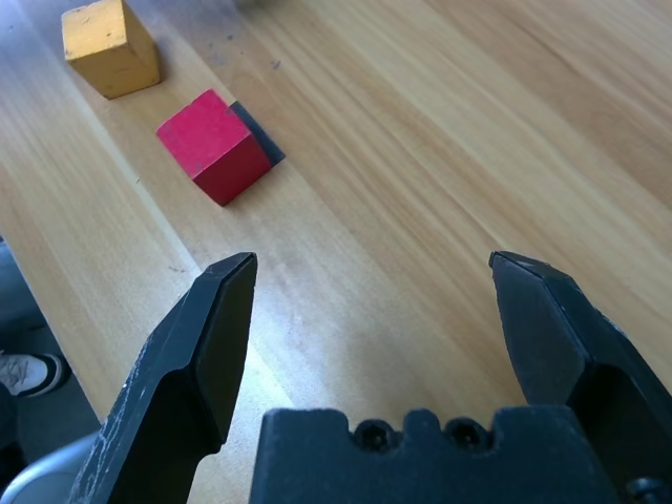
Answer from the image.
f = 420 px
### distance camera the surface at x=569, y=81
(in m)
It's about 0.244 m away.

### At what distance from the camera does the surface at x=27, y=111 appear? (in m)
Roughly 0.283 m.

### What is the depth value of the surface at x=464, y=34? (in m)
Somewhere near 0.263 m.

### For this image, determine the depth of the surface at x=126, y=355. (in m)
0.228 m.

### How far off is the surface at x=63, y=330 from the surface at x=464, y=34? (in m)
Roughly 0.303 m in a straight line.

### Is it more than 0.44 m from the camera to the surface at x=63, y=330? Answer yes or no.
no

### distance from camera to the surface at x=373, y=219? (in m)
It's 0.234 m away.

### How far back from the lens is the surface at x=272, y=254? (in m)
The depth is 0.236 m.

